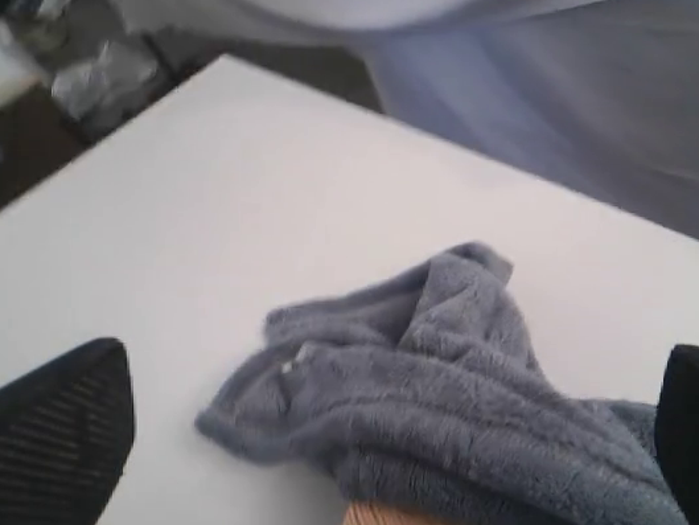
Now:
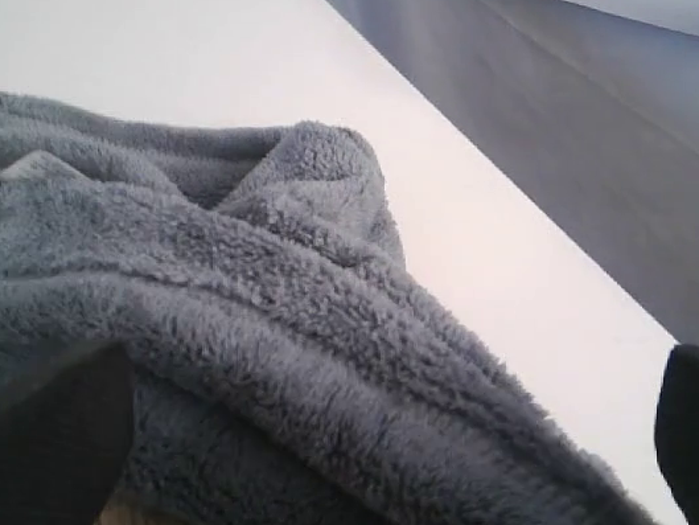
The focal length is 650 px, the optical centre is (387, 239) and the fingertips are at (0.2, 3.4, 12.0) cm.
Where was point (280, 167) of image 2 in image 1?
[431, 294]
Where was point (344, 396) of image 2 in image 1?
[453, 433]
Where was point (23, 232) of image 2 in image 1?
[312, 390]
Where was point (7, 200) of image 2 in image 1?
[302, 374]
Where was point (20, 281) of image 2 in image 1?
[317, 418]
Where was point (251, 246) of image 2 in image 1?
[402, 368]
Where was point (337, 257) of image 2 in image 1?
[450, 354]
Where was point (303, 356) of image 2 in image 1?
[433, 419]
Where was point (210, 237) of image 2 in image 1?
[386, 368]
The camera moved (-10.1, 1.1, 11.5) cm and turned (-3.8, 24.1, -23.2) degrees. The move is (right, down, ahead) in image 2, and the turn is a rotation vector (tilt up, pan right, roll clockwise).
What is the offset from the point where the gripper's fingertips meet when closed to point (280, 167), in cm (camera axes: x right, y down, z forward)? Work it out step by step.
Same point in image 1: (431, 294)
Lens distortion: small
Corrected for the turn = (431, 294) rotated by (3.8, -24.1, 23.2) degrees = (137, 209)
Disparity in x = 137 - 280 = -143 px
Pixels from centre = 137 - 387 = -250 px
Depth = (focal length * move right - pixels from centre * move ahead) / disparity = (650 * (-10.1) - (-250) * 11.5) / (-143) = (-6565 - (-2875)) / (-143) = -3690 / (-143) = 25.8 cm
Right of the camera = (x - centre x) * depth / focal length = (280 - 387) * 25.8 / 650 = -4.2 cm
Down from the camera = (y - centre y) * depth / focal length = (167 - 239) * 25.8 / 650 = -2.9 cm
From the fingertips = (right, down, depth) - fingertips = (-4.2, -2.9, 25.8) - (0.2, 3.4, 12.0) = (-4.4, -6.3, 13.8) cm
Between the fingers? no
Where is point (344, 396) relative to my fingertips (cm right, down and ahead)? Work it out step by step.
Same point in image 1: (453, 433)
Lens distortion: small
Corrected for the turn = (453, 433) rotated by (3.8, -24.1, 23.2) degrees = (101, 353)
Disparity in x = 101 - 344 = -243 px
Pixels from centre = 101 - 387 = -286 px
Depth = (focal length * move right - pixels from centre * move ahead) / disparity = (650 * (-10.1) - (-286) * 11.5) / (-243) = (-6565 - (-3289)) / (-243) = -3276 / (-243) = 13.5 cm
Right of the camera = (x - centre x) * depth / focal length = (344 - 387) * 13.5 / 650 = -0.9 cm
Down from the camera = (y - centre y) * depth / focal length = (396 - 239) * 13.5 / 650 = 3.3 cm
From the fingertips = (right, down, depth) - fingertips = (-0.9, 3.3, 13.5) - (0.2, 3.4, 12.0) = (-1.1, -0.1, 1.5) cm
Between the fingers? maybe
